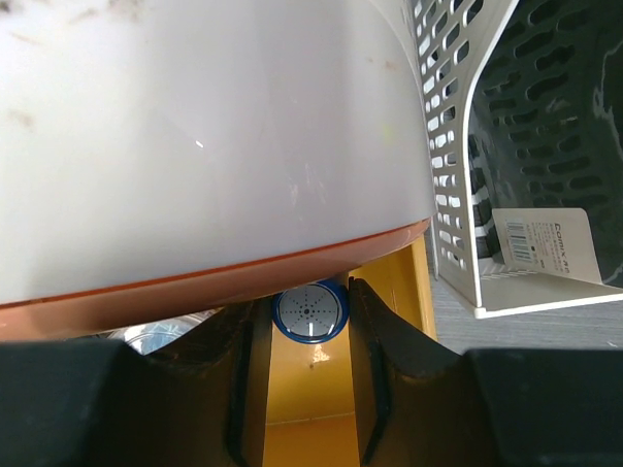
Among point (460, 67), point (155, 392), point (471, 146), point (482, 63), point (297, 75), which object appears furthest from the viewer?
point (471, 146)

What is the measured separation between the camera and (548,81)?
227 millimetres

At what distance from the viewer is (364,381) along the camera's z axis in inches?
3.85

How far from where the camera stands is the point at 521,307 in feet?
0.69

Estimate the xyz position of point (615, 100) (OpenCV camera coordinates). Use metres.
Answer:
(0.147, -0.064, 0.191)

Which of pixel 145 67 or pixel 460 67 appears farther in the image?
pixel 460 67

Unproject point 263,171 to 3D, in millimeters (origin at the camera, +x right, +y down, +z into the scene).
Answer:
(-7, -9, 62)

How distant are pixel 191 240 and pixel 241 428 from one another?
0.04 metres

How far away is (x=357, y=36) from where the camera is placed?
0.07 metres

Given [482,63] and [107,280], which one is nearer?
[107,280]

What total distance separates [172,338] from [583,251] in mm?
203

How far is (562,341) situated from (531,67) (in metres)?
0.20

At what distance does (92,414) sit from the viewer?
0.115 ft

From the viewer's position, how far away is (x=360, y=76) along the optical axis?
2.96 inches

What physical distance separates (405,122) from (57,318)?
0.244 feet

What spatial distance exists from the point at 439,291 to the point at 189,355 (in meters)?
0.26

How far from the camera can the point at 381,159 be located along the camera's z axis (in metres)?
0.08

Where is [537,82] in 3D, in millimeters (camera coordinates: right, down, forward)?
(133, -88, 233)

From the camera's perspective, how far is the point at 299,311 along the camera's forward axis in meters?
0.13

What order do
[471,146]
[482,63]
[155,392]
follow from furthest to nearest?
[471,146] → [482,63] → [155,392]

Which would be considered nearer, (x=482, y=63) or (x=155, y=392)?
(x=155, y=392)

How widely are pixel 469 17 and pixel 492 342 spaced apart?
227 mm

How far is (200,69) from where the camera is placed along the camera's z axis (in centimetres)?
5.8
